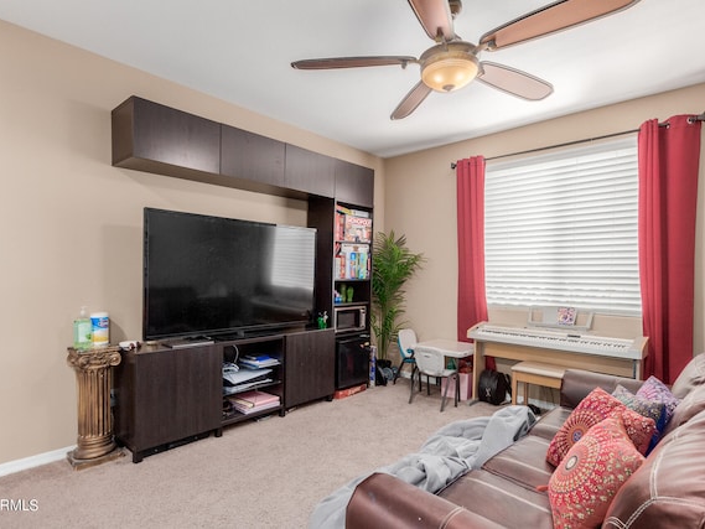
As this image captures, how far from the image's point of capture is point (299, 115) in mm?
3736

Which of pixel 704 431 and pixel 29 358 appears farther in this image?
pixel 29 358

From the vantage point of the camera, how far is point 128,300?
289 cm

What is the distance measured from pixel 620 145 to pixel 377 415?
314cm

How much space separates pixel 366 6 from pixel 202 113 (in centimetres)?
176

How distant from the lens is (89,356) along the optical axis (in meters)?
2.45

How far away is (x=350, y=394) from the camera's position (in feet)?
13.1

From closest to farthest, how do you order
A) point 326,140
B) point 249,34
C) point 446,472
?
point 446,472 → point 249,34 → point 326,140

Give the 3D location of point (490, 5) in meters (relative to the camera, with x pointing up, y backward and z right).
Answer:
(1.42, -2.13, 0.75)

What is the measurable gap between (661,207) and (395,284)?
2.56 meters

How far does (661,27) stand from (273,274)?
317 cm

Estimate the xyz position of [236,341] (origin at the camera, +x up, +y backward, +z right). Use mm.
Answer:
(-615, -3093, -934)

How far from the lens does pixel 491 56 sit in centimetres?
267

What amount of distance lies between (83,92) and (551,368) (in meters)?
4.17

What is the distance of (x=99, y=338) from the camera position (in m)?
2.59

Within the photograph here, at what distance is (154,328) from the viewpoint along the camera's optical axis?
2.71 m

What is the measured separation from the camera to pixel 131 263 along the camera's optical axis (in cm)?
291

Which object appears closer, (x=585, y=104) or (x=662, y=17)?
(x=662, y=17)

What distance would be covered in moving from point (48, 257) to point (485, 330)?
357 centimetres

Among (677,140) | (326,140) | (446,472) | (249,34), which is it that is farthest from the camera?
(326,140)

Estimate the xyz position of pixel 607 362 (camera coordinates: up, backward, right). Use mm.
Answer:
(-788, -3145, 2053)

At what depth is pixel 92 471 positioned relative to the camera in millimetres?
2397
